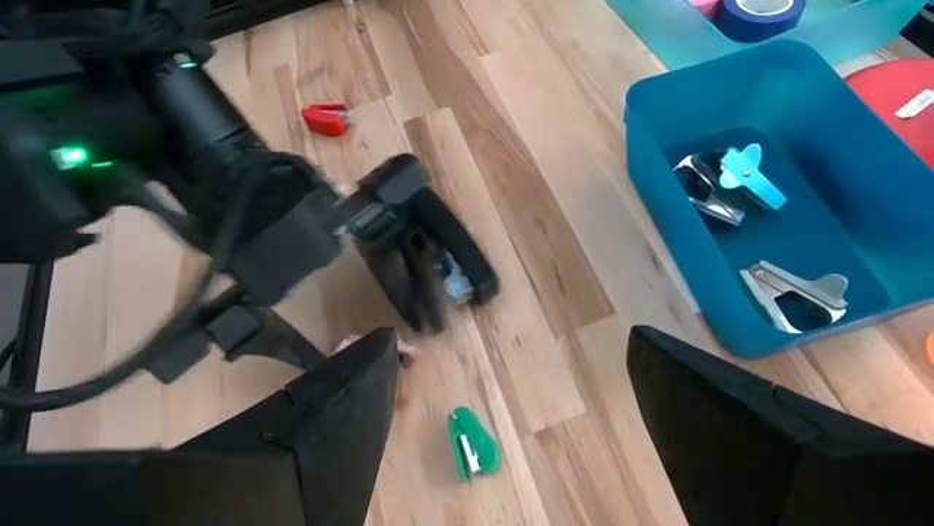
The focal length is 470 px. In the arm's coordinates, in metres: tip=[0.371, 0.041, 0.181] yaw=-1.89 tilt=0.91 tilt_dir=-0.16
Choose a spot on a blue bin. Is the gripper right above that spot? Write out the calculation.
Blue bin: at (766, 95)
Going straight down, the gripper lands at: (560, 465)
Offset right in the image ≈ 0.169 m
Offset up in the image ≈ 0.239 m
Image right, in the arm's axes = (cos(yaw), sin(yaw)) = (cos(-1.89), sin(-1.89)) = (-0.314, -0.949)
Image up, in the arm's axes = (-sin(yaw), cos(yaw)) = (0.949, -0.314)
Move = offset right · image right + offset up · image up = 0.169 · (-0.314, -0.949) + 0.239 · (0.949, -0.314) = (0.174, -0.235) m
Goal = tip + move = (0.371, 0.041) + (0.174, -0.235) = (0.545, -0.194) m
Distance to move = √(0.174² + (-0.235)²) = 0.292 m
Lined up (within 0.02 m)? 0.292 ≥ 0.02, so no
